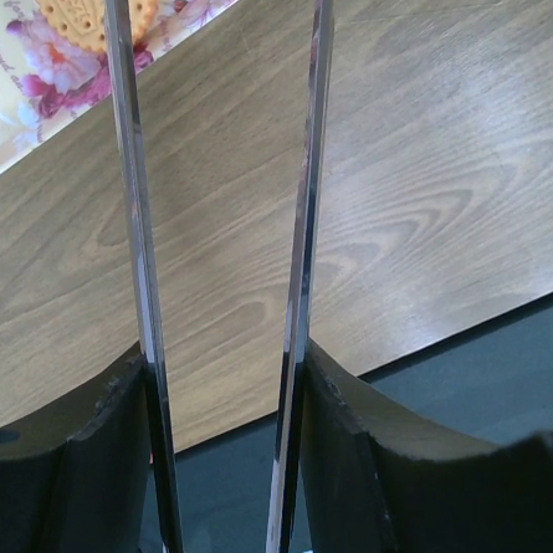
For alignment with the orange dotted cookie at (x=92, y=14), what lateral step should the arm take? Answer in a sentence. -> The lateral offset of the orange dotted cookie at (x=92, y=14) from the gripper fingertips is 5.0 centimeters to the left.
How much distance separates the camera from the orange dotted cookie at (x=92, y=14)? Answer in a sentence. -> The orange dotted cookie at (x=92, y=14) appears at a camera distance of 18.2 centimeters.
